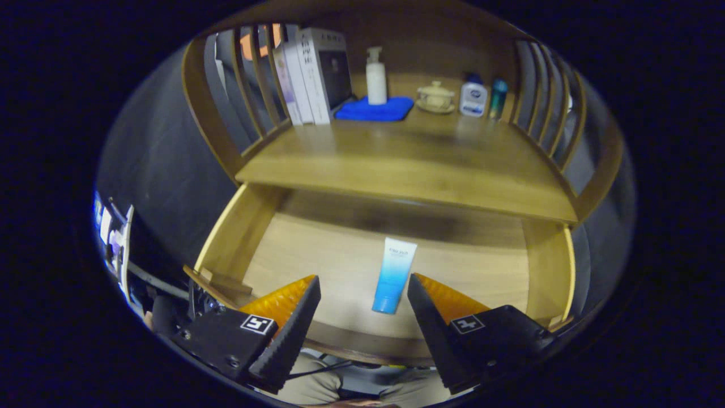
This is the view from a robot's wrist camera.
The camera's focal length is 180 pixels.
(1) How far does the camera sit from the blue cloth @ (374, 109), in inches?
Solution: 12.3 in.
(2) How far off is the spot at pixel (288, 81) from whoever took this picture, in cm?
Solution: 23.8 cm.
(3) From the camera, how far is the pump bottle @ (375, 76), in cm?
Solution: 28.9 cm.
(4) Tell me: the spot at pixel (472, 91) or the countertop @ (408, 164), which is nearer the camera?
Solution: The countertop @ (408, 164).
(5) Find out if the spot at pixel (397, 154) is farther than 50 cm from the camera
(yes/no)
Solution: No.
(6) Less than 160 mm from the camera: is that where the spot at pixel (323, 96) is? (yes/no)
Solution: No.
